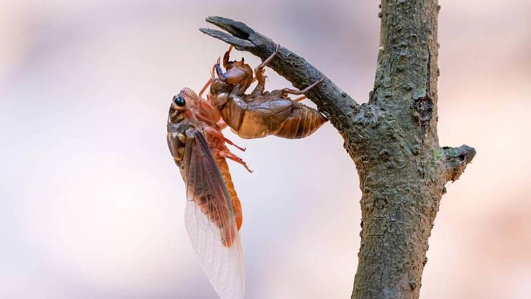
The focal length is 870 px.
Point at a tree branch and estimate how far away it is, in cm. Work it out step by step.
Pixel: (288, 70)
Endpoints: (208, 16), (352, 113)
Size in pixels = √((352 − 208)² + (113 − 16)²) = 174 px
Real size ≈ 4.0 cm
Distance = focal length × real size ÷ size in pixels = 870 × 4.0 ÷ 174 = 20.0 cm
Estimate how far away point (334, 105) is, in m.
0.20
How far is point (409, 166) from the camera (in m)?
0.20
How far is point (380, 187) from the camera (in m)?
0.20
